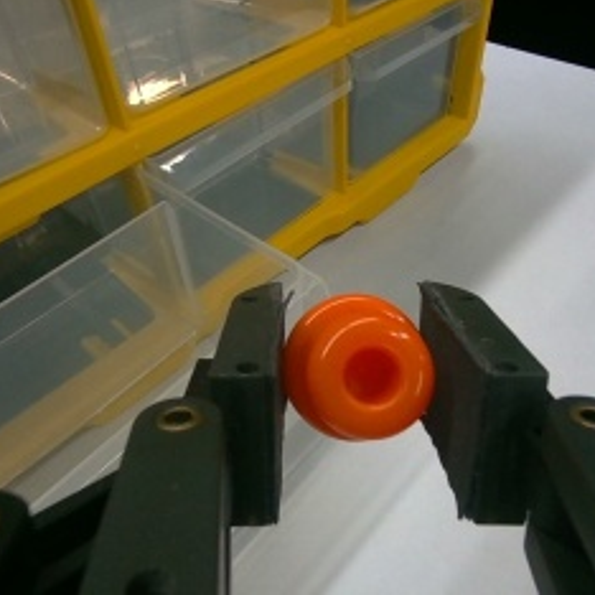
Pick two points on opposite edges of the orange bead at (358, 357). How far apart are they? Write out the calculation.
Physical size ≈ 2.2 cm
Edge pixels: (358, 296), (358, 438)
Size in pixels = 438 − 296 = 142 px
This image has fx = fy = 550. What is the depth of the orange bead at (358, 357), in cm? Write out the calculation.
Depth = focal length × physical size / size in pixels = 550 × 2.2 / 142 = 8.5 cm
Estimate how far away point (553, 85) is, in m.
0.465
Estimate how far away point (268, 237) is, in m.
0.299
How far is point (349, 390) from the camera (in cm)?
8.6
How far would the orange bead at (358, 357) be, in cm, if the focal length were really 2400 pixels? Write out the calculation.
Depth = focal length × physical size / size in pixels = 2400 × 2.2 / 142 = 37.2 cm
